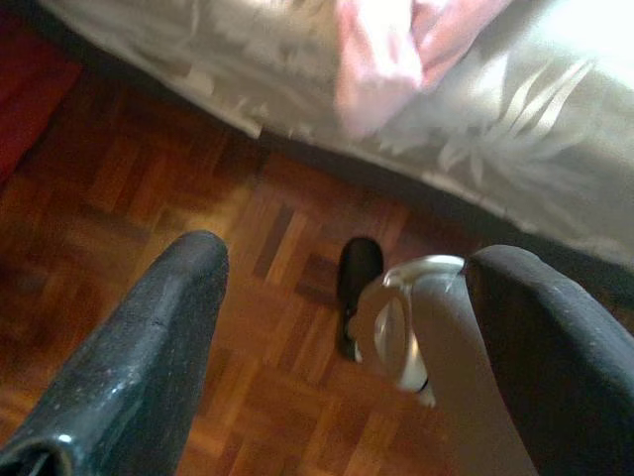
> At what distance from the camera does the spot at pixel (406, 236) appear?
0.670 m.
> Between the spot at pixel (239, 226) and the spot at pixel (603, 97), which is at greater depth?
The spot at pixel (239, 226).
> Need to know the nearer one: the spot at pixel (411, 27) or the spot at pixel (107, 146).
The spot at pixel (411, 27).
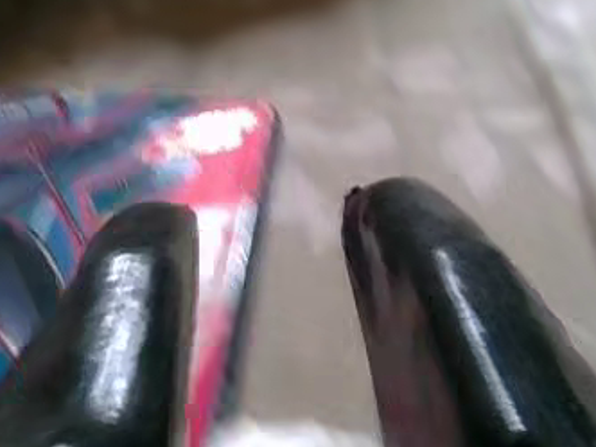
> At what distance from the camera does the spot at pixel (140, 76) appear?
0.311 m.
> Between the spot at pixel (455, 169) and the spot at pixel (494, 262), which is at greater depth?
The spot at pixel (455, 169).
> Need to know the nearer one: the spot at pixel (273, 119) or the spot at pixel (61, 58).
The spot at pixel (273, 119).
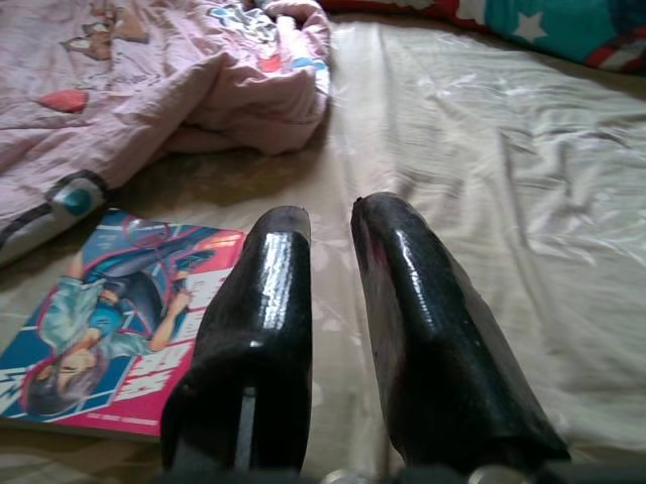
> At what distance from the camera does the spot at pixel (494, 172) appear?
0.527 m.
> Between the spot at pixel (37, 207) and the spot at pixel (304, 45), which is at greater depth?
The spot at pixel (304, 45).
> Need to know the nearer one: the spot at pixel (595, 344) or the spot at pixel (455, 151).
The spot at pixel (595, 344).
